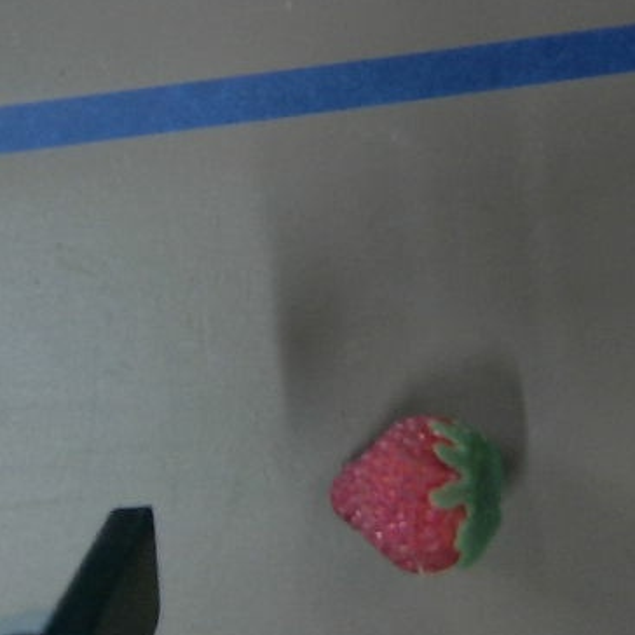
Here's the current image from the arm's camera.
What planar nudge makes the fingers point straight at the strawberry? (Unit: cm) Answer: Right by 0.5 cm, up by 0.5 cm
